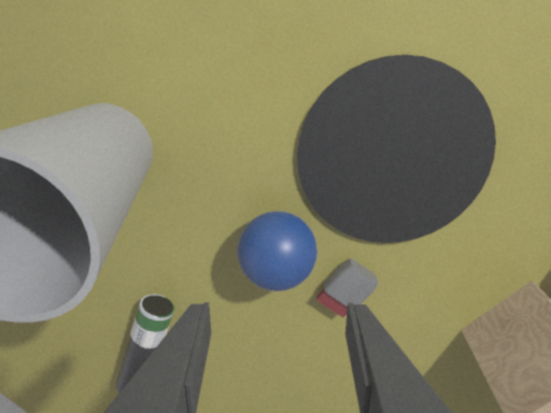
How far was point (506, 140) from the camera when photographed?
0.794 ft

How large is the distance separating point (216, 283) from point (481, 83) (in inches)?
7.24

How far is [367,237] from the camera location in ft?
0.865

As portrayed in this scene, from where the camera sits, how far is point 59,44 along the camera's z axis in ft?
0.751

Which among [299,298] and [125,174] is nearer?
[125,174]

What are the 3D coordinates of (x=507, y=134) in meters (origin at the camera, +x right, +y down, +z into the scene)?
(0.120, -0.037, 0.241)

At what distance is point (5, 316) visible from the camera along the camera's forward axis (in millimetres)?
169

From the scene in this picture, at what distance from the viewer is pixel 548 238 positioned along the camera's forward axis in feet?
0.870

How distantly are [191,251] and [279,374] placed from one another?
0.109m

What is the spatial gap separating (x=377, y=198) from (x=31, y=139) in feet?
0.556

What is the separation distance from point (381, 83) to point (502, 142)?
7.3 centimetres

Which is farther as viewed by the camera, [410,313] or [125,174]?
[410,313]

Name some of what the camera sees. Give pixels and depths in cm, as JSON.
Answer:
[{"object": "plug", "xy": [347, 286], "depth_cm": 26.9}, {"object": "cup", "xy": [42, 218], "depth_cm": 21.5}, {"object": "battery", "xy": [144, 335], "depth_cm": 27.7}, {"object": "ball", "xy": [277, 251], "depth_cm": 22.8}, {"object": "coaster", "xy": [396, 148], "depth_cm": 24.2}]

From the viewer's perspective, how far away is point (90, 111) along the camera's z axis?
0.215m

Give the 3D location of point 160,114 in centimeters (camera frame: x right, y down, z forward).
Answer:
(-6.0, -4.8, 24.2)

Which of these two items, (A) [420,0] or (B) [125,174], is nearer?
(B) [125,174]

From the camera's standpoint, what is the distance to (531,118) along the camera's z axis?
23.7 centimetres

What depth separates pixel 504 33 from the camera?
22.1 cm
